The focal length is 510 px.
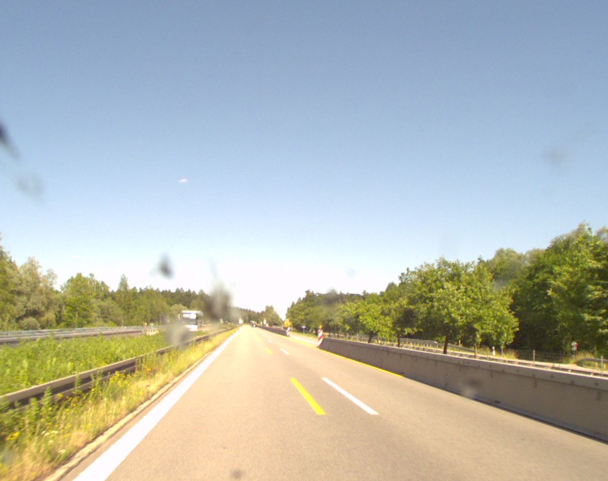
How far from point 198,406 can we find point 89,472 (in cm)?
444

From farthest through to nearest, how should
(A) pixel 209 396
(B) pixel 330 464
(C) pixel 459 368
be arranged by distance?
(C) pixel 459 368 → (A) pixel 209 396 → (B) pixel 330 464

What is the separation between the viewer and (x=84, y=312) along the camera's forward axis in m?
62.7

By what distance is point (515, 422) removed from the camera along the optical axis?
7.91 metres

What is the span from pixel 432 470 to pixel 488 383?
5248mm

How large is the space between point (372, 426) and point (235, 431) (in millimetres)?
2080

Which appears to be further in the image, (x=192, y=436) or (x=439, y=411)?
(x=439, y=411)

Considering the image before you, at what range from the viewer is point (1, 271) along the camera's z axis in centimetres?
3837

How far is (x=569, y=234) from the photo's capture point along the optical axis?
3253 inches

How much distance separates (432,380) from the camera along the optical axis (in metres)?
13.1

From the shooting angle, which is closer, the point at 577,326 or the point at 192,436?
the point at 192,436

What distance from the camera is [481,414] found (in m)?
8.63

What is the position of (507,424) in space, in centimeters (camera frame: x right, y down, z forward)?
(299, 273, 775)

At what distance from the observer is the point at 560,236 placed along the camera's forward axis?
8428 cm

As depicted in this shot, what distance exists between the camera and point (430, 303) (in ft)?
98.9

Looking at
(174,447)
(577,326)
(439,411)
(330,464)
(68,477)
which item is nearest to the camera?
(68,477)

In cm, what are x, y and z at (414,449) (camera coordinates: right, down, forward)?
(132, 252, 619)

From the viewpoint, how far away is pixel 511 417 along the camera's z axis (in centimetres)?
836

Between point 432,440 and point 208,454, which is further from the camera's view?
point 432,440

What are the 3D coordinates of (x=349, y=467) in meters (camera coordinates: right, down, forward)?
(0.47, 2.40, 5.30)

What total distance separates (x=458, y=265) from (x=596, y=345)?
1222 centimetres

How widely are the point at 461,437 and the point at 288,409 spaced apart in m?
3.29

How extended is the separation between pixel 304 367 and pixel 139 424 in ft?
36.3
